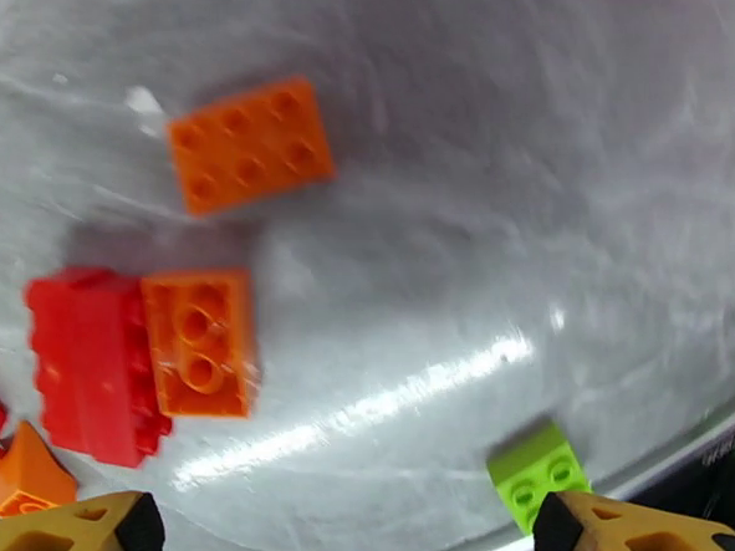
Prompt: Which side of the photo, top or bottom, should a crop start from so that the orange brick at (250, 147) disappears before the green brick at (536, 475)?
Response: top

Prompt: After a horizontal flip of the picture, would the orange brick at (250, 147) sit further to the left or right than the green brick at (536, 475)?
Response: right

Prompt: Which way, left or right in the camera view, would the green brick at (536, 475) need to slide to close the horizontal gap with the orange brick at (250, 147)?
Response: left

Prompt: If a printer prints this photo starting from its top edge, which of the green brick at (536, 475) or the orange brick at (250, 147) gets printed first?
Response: the orange brick

